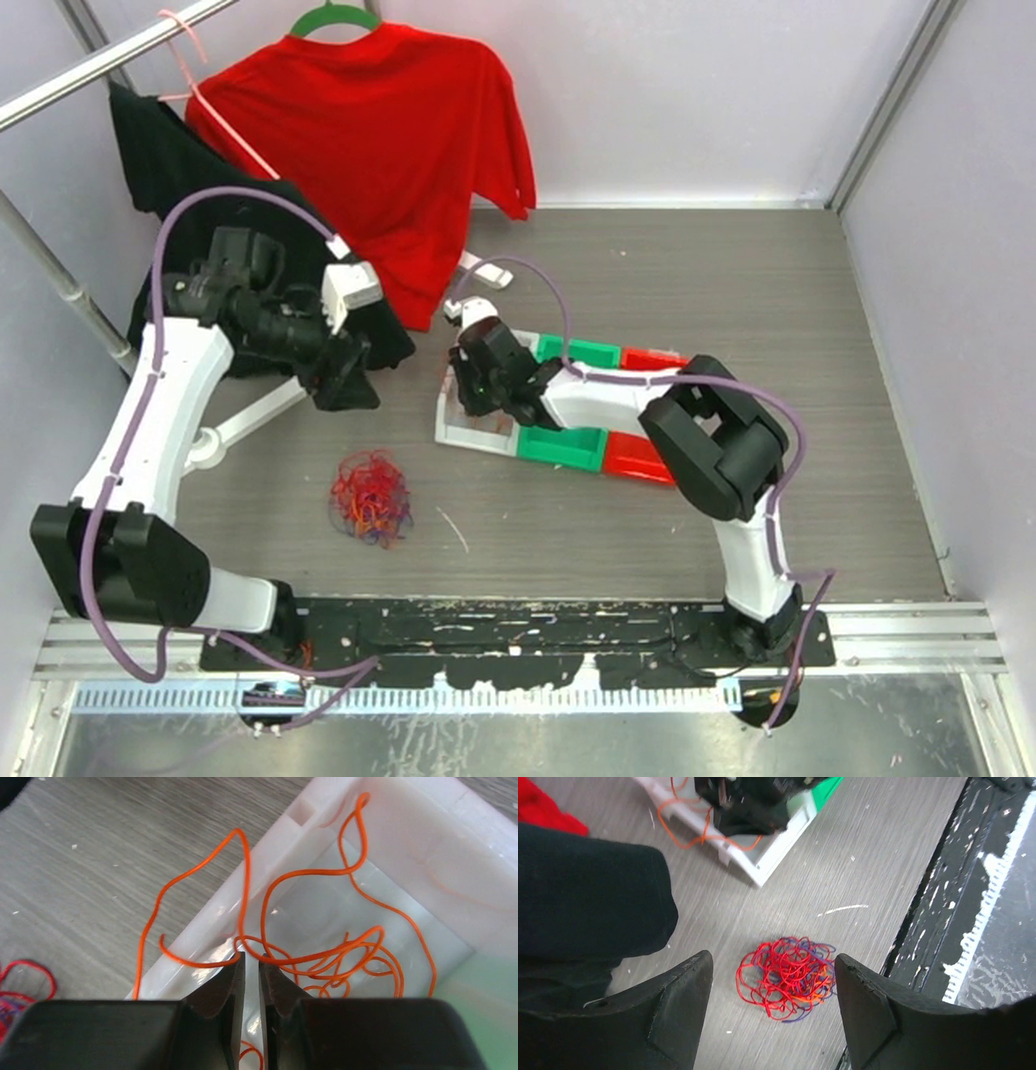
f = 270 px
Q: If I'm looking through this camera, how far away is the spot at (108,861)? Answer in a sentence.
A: I'd say 0.185 meters.
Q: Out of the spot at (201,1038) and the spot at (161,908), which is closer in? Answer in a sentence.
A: It's the spot at (201,1038).
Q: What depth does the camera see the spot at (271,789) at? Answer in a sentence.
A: The spot at (271,789) sits about 0.161 meters away.
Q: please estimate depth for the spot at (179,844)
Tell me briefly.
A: Roughly 0.174 meters.
